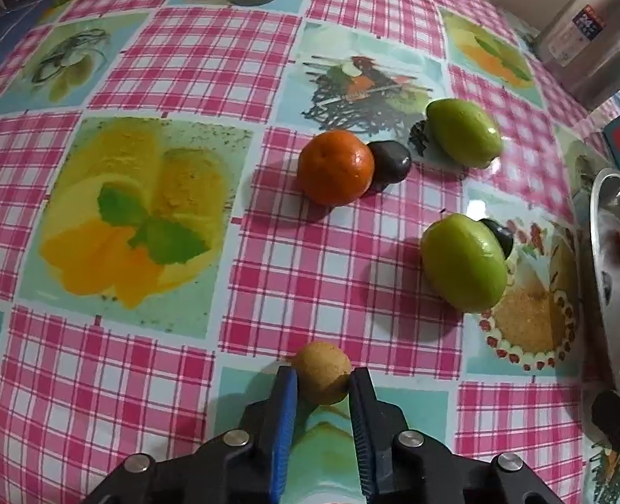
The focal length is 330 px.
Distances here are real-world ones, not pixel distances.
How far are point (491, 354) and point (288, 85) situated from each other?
203mm

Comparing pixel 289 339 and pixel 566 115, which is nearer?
pixel 289 339

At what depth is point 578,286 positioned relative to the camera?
18.9 centimetres

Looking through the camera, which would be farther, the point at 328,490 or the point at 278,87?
the point at 278,87

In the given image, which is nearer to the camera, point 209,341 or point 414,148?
point 209,341

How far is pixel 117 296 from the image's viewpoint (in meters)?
0.137

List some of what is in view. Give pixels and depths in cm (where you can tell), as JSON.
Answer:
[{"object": "small tan round fruit", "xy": [320, 372], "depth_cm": 11.9}, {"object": "steel kettle", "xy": [618, 24]}]

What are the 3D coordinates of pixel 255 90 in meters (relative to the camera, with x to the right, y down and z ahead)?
(-0.034, -0.102, 0.186)

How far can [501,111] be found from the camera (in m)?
0.226

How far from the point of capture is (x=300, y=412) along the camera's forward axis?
0.439 ft

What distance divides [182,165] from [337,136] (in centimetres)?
8.2

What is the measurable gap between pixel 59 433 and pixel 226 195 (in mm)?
150

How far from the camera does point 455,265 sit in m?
0.138

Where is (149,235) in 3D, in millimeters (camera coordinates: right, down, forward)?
(-79, -10, 148)

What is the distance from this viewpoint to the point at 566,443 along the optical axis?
0.144 meters

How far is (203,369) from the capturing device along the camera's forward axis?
0.134 m

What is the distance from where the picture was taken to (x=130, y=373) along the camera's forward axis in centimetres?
12.7

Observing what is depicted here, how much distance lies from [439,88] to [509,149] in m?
0.071
